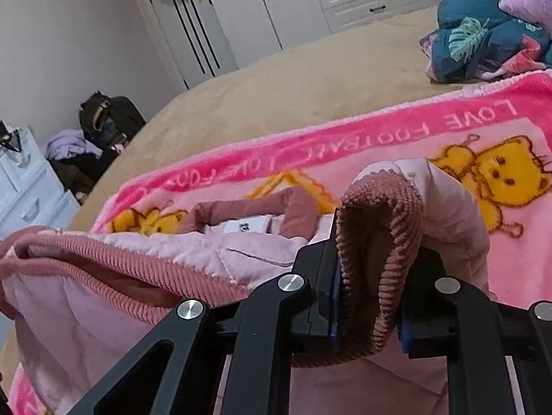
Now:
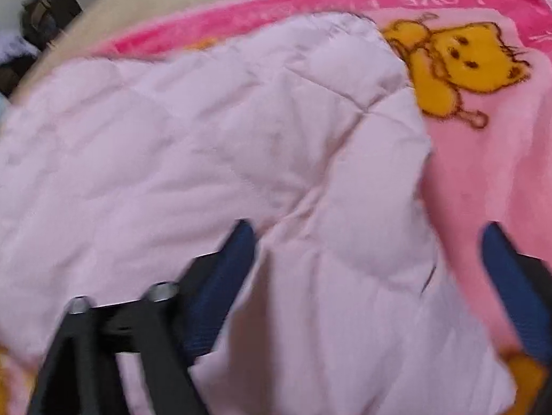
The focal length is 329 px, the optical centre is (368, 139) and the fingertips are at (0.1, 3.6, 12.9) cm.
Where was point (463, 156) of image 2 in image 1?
[505, 260]
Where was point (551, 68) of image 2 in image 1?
out of view
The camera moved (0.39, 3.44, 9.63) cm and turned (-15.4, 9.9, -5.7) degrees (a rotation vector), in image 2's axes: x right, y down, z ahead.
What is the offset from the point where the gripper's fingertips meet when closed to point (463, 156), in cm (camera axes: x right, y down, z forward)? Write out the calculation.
Match in image 1: (505, 260)
Lens distortion: too large to triangulate
Estimated depth ≈ 23.7 cm
Right of the camera ≈ 7.0 cm
Down from the camera ≈ 1.3 cm
Offset = (right, down, depth) - fingertips = (7.0, 1.3, 23.7) - (0.1, 3.6, 12.9) = (6.9, -2.3, 10.8) cm
Would the fingertips close on that exact spot? no
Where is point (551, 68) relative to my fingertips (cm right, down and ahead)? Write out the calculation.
Match in image 1: out of view, so can't triangulate
Estimated depth ≈ 28.5 cm
Right of the camera ≈ 18.2 cm
Down from the camera ≈ -7.0 cm
Offset = (right, down, depth) - fingertips = (18.2, -7.0, 28.5) - (0.1, 3.6, 12.9) = (18.1, -10.6, 15.6) cm
Would the fingertips close on that exact spot? no
